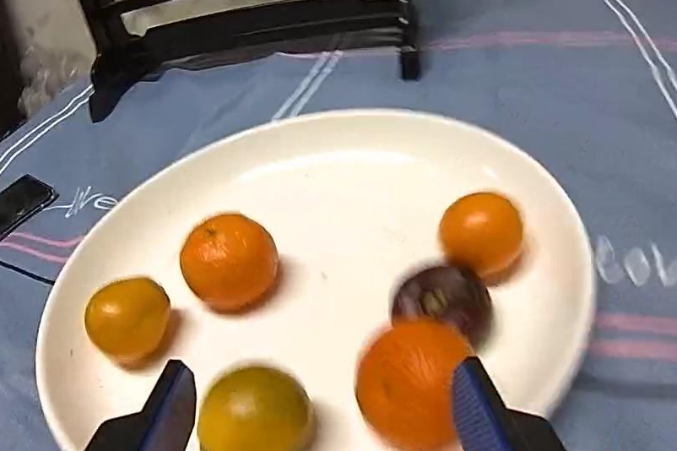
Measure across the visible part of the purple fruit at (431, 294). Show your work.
Physical span ≈ 3.9 cm
Endpoints: (399, 285), (491, 313)
Span in pixels = √((491 − 399)² + (313 − 285)²) = 96 px
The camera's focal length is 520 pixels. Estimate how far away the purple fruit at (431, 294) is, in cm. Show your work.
Depth = focal length × physical span ÷ span in pixels = 520 × 3.9 ÷ 96 = 21.1 cm
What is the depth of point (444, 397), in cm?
15.2
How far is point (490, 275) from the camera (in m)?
0.221
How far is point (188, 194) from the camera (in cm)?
31.0
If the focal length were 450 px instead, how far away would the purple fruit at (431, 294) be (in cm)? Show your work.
Depth = focal length × physical span ÷ span in pixels = 450 × 3.9 ÷ 96 = 18.3 cm
